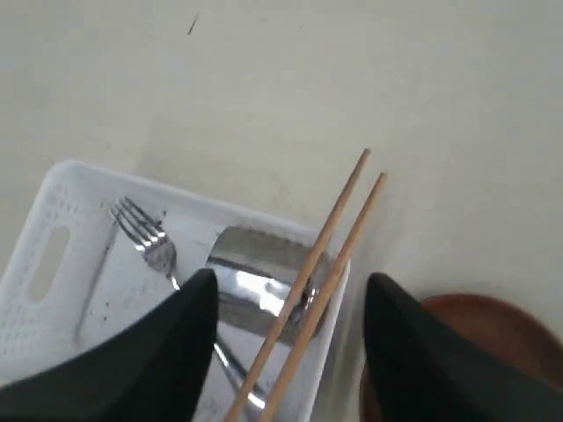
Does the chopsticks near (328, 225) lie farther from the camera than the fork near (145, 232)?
no

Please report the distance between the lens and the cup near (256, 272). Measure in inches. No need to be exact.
roughly 11 inches

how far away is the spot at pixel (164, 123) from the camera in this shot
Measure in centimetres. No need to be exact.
roughly 39 centimetres

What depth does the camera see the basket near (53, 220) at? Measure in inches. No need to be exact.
roughly 12 inches

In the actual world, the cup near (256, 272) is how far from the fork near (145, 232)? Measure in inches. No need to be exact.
roughly 5 inches

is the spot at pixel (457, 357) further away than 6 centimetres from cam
yes

